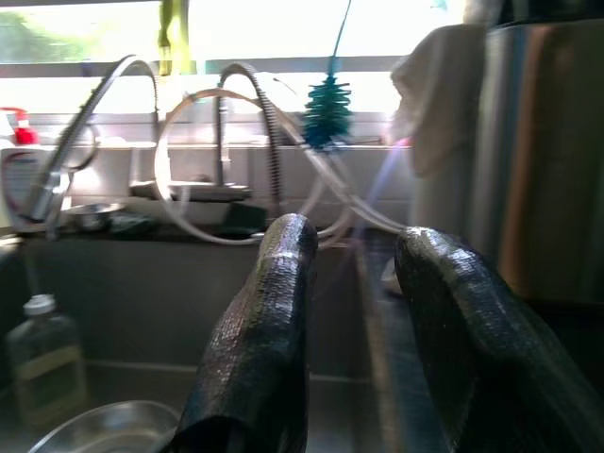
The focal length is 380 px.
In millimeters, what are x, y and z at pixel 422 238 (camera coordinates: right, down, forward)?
(27, 4, 87)

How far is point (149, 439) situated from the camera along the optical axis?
47.3 cm

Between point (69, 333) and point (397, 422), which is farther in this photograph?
point (69, 333)

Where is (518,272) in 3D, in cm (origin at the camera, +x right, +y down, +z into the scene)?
(19.3, 4.7, 33.7)

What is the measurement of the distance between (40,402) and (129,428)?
140 millimetres

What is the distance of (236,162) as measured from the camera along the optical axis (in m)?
0.577

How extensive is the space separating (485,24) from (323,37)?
264 mm

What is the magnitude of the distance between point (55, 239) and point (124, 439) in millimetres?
320

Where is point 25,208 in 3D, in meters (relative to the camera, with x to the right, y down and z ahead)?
(-0.263, -0.011, 0.353)

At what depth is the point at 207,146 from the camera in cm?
57.2

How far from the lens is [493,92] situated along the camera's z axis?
0.332 meters

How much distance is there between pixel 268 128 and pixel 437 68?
0.197 m

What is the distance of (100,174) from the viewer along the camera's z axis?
2.027 feet

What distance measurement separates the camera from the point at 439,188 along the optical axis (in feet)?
1.439

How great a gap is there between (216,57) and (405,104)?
307 millimetres

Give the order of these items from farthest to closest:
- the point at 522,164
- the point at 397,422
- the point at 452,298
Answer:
the point at 522,164 → the point at 397,422 → the point at 452,298

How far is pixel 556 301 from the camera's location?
1.107 ft

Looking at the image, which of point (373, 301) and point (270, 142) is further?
point (270, 142)

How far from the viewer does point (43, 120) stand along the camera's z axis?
0.606 m

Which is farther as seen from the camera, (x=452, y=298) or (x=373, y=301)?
(x=373, y=301)

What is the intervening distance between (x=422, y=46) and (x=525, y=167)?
0.636ft

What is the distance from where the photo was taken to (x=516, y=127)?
0.319 m

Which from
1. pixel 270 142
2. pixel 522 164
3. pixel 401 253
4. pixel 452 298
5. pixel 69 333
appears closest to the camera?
pixel 452 298
